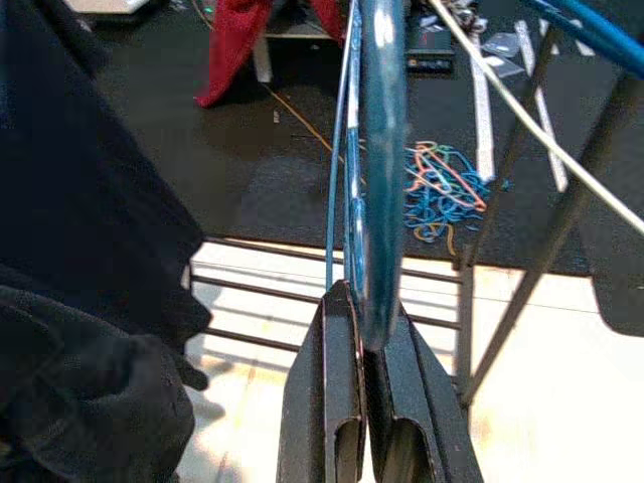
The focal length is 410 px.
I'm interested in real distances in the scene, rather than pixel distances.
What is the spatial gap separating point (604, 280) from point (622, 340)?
0.152 metres

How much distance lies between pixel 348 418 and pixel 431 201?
114.3 cm

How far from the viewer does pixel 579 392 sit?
870 millimetres

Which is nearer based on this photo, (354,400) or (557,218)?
(354,400)

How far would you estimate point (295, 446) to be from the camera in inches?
2.65

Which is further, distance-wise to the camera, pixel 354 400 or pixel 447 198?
pixel 447 198

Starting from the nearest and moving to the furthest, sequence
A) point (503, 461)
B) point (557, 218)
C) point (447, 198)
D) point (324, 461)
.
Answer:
1. point (324, 461)
2. point (557, 218)
3. point (503, 461)
4. point (447, 198)

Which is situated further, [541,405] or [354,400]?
[541,405]

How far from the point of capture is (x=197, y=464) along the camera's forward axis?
2.629ft

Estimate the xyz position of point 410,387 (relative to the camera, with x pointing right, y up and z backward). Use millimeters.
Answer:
(16, -26, -73)

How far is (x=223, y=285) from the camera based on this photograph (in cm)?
94.6

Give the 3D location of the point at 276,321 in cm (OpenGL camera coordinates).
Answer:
(-10.4, -19.2, -98.3)

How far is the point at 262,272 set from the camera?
1076 millimetres

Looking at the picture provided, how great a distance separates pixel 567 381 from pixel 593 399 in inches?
2.17

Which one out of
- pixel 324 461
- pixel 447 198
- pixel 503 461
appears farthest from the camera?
pixel 447 198

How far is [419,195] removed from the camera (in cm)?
118.0

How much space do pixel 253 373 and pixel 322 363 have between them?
881 millimetres

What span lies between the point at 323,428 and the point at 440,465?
1.9 cm

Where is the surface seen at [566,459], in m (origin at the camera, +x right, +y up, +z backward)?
(0.468, -0.417, -0.798)

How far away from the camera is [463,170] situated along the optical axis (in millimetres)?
1245

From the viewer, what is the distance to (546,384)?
0.875m

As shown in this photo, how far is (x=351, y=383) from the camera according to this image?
74mm
